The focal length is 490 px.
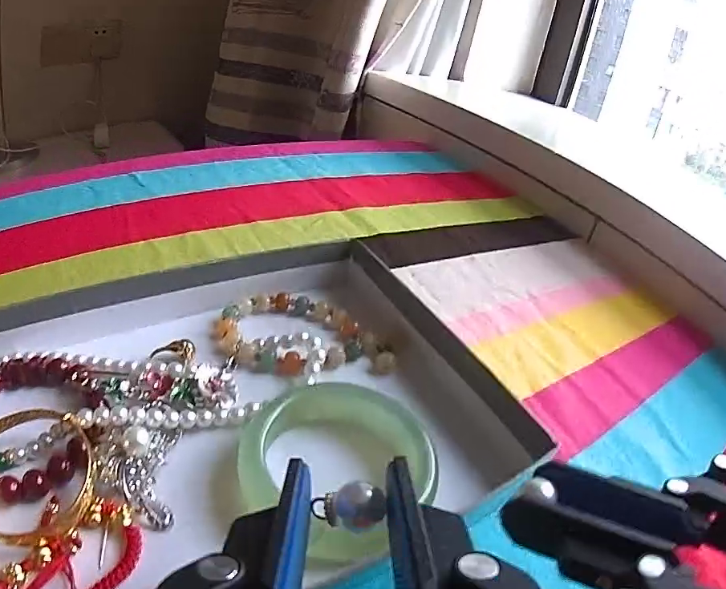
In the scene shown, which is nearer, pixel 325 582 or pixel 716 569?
pixel 325 582

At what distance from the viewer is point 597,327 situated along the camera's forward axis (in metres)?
0.334

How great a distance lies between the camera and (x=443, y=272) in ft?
1.151

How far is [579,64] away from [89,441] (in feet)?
3.295

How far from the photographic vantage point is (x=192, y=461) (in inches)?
7.22

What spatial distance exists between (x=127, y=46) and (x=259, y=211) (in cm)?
81.6

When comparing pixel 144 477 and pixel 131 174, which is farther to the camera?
pixel 131 174

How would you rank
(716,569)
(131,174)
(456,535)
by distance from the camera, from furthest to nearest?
(131,174) → (716,569) → (456,535)

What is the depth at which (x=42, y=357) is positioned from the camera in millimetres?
196

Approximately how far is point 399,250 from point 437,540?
0.961 ft

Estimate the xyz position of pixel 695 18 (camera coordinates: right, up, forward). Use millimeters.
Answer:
(1103, 967, 1183)

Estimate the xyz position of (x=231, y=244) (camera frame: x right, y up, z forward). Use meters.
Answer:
(-0.090, 0.035, 0.331)

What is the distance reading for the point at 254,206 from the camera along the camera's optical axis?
386 millimetres

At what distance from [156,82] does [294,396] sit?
1.033m

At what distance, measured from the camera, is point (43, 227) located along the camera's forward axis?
0.315m

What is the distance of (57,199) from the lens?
35.3 cm

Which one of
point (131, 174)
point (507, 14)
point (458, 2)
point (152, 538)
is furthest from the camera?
point (507, 14)

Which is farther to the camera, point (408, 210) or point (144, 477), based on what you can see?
point (408, 210)

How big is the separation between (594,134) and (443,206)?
407mm

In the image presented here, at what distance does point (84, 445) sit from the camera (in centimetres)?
16.7

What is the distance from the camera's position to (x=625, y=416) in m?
0.260

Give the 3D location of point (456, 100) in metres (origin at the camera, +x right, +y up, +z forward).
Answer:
(0.123, 0.259, 0.614)

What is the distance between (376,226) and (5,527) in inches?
12.88
